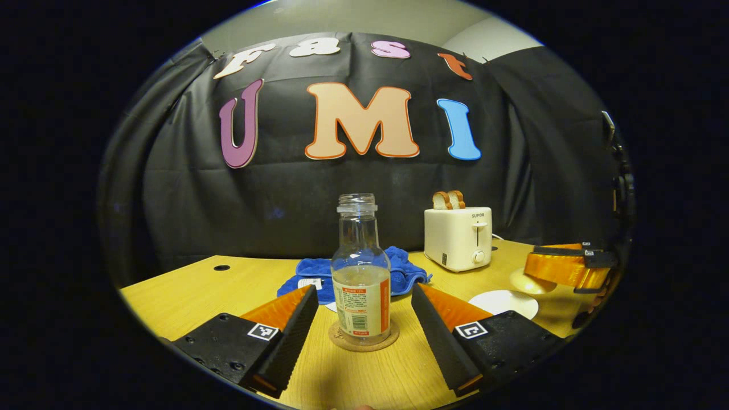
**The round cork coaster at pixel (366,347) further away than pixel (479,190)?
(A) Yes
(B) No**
(B) No

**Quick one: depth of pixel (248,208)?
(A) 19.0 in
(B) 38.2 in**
(A) 19.0 in

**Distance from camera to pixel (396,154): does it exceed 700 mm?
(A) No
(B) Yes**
(A) No

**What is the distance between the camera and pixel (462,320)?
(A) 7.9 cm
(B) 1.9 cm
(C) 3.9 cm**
(A) 7.9 cm

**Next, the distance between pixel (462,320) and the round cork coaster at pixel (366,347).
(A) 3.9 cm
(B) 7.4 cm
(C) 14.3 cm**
(C) 14.3 cm

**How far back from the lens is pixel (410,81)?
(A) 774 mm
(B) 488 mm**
(B) 488 mm

